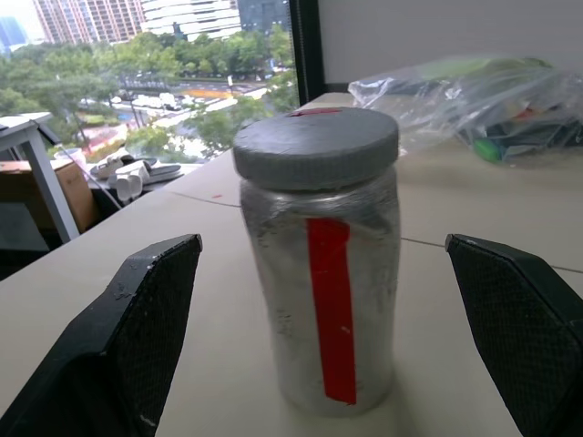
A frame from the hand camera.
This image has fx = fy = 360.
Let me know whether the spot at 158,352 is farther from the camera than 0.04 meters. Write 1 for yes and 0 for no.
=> 1
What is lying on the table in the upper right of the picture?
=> A clear plastic bag
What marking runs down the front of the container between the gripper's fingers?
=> A vertical red stripe
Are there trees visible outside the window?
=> Yes, there are green trees outside the window.
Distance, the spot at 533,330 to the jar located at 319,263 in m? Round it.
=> 0.05
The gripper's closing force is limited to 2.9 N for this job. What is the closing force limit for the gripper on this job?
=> The closing force limit is 2.9 N.
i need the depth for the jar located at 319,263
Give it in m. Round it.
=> 0.10
